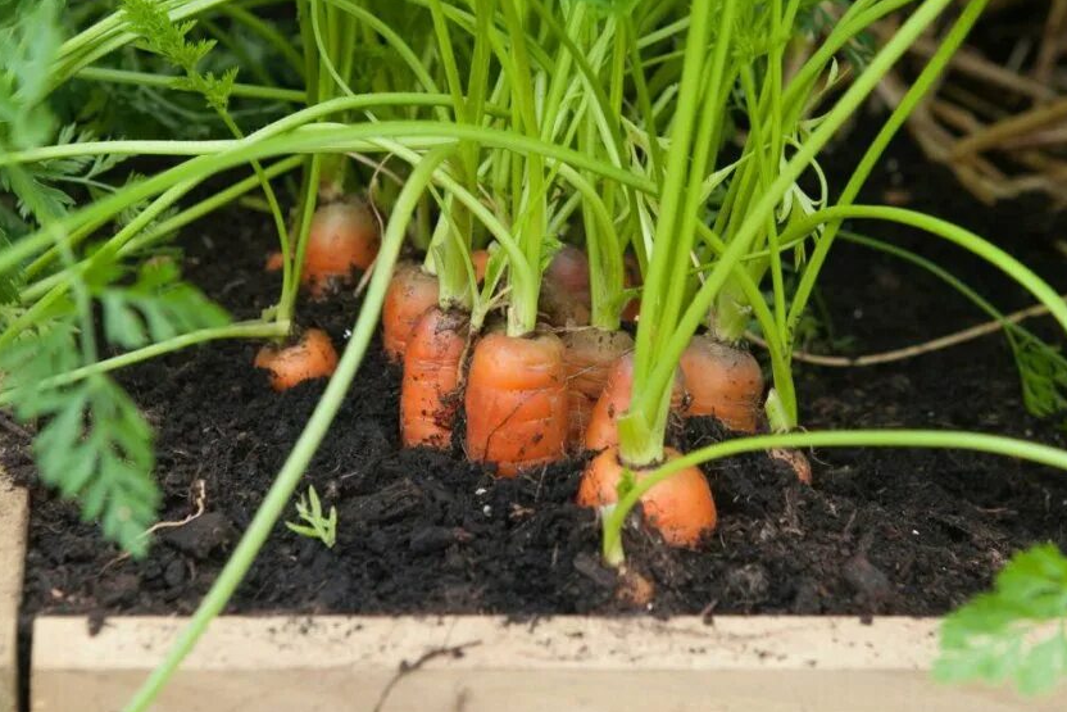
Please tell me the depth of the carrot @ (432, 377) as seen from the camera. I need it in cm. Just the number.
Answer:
83.5
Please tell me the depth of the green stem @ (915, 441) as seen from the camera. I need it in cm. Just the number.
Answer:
64.6
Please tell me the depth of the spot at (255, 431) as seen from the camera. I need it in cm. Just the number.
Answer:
86.2
